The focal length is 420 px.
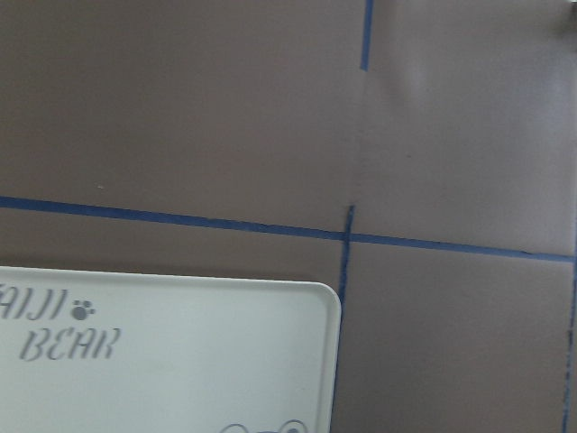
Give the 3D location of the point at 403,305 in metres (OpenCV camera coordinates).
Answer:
(0.147, 0.111, 0.538)

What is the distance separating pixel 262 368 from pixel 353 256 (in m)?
0.17

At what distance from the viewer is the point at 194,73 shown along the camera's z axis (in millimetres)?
435

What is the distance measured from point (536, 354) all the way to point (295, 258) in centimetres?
43.2

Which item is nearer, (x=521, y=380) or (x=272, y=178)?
(x=272, y=178)

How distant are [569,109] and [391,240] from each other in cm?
39.9

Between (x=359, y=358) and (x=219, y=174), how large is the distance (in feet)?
0.91

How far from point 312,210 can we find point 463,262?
0.24 metres

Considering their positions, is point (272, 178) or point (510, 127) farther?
point (510, 127)

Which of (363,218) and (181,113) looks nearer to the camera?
(181,113)

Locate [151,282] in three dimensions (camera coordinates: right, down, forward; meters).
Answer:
(-0.135, 0.063, 0.415)

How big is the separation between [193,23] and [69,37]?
0.391ft

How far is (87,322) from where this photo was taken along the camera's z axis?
393 millimetres

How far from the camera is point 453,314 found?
571mm

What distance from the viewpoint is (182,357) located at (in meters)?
0.43

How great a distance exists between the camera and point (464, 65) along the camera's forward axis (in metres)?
0.58

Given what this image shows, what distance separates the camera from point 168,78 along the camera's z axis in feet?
1.39

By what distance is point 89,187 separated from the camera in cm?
39.6

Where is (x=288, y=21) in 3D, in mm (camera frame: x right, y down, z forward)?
(0, -225, 477)

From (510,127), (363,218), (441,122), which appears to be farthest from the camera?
(510,127)

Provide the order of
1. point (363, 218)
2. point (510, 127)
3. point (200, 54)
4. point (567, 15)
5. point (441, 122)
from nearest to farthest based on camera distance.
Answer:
point (200, 54) → point (363, 218) → point (441, 122) → point (510, 127) → point (567, 15)

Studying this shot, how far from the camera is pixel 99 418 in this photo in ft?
1.30

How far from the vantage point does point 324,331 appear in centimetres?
49.0
